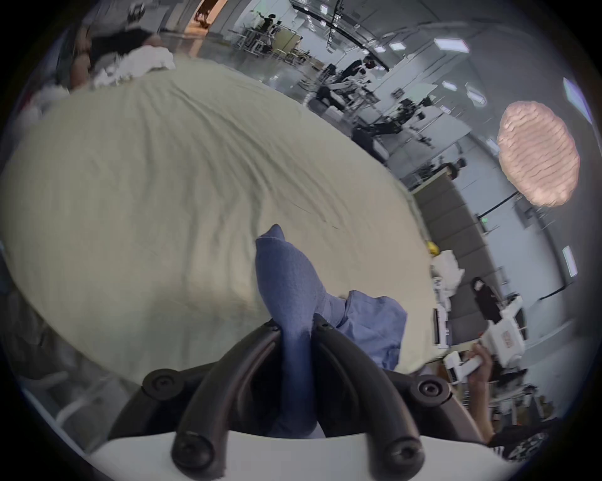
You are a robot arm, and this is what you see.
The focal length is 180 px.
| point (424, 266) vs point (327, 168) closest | Point (327, 168) |
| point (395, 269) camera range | 523 millimetres |
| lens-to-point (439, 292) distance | 679 millimetres |
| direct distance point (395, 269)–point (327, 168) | 398 millimetres |
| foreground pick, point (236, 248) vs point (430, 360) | Point (236, 248) |
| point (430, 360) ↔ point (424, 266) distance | 433 millimetres |
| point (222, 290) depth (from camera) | 218 millimetres |
